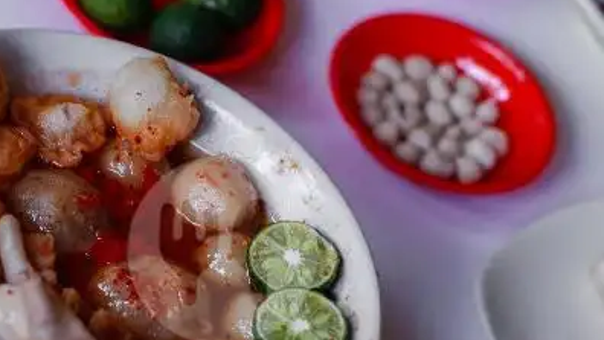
The estimated depth of the fried meatball @ (150, 301) from the camera is fifty-six centimetres.
The pile of white pearls @ (432, 118) sits seventy-one centimetres from the camera.
Depth comparison of the bowl of meatball soup @ (130, 285) and the point at (244, 28): the farther is the point at (244, 28).
The point at (270, 0) has a depth from the camera of seventy-two centimetres.
From where the picture was taken, the green calamansi lime @ (301, 330) is about fifty-five centimetres away.
